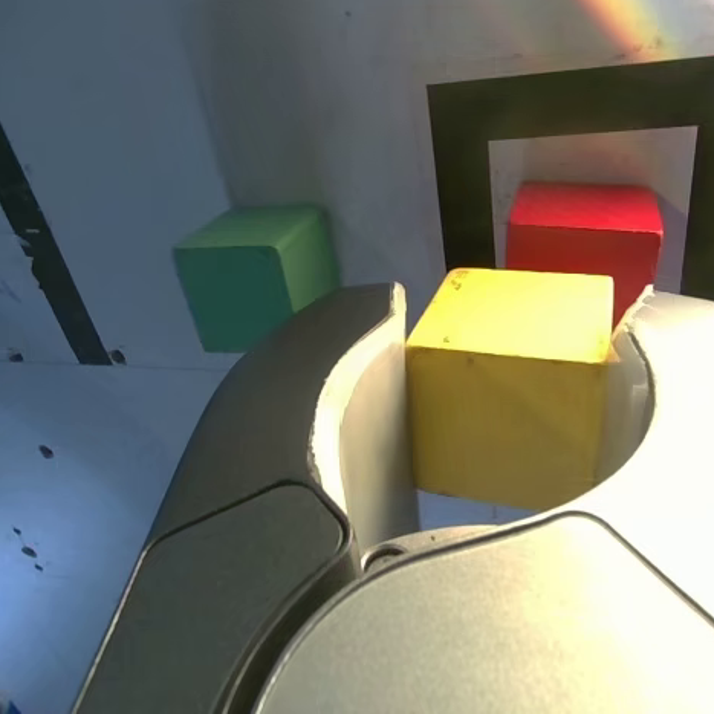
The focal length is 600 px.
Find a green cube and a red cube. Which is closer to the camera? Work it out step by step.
Green cube: at (253, 272), depth ~ 18.8 cm
Red cube: at (584, 243), depth ~ 15.6 cm
Comparison: 15.6 < 18.8
Closer: red cube
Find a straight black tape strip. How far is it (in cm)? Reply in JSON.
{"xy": [6, 194], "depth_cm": 24.8}
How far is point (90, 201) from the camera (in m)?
0.238
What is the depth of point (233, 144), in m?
0.210
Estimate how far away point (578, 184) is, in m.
0.188
